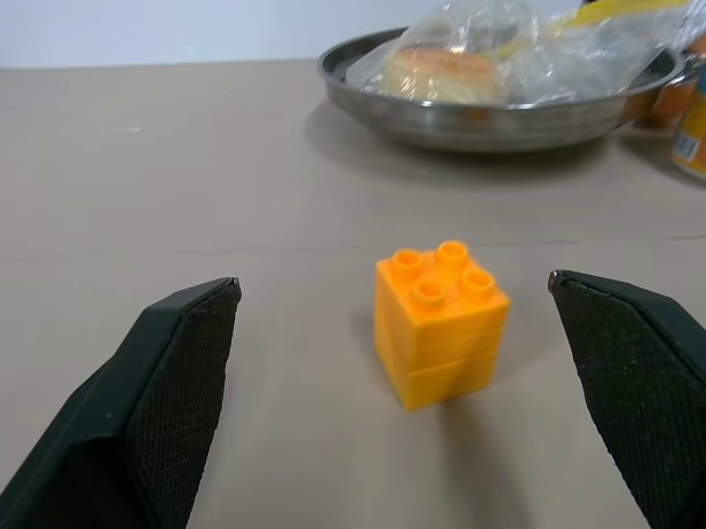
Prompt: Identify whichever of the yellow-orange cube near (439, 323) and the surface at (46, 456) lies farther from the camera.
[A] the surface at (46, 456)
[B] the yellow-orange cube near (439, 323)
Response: B

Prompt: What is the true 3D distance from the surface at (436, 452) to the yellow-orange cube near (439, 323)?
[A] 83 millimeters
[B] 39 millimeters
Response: B

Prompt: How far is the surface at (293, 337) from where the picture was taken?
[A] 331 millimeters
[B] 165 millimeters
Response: B

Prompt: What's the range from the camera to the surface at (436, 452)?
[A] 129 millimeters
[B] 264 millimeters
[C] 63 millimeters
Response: A

